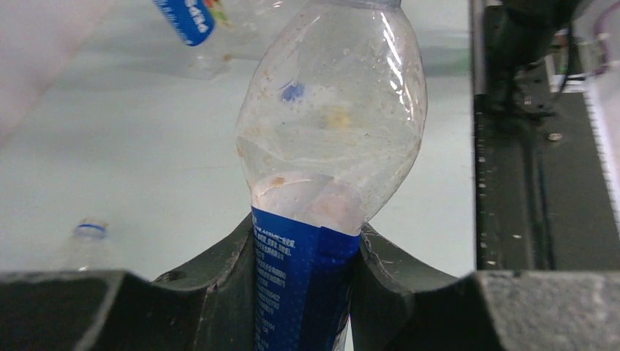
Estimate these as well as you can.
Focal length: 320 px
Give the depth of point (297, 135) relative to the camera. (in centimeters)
9.6 centimeters.
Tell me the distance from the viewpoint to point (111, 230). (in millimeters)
392 millimeters.
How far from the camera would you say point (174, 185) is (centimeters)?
40.9 centimeters.
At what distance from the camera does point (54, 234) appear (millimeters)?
403 millimeters.
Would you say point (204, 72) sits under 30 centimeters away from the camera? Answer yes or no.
No.
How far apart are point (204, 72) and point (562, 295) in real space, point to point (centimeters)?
54.9 centimeters.
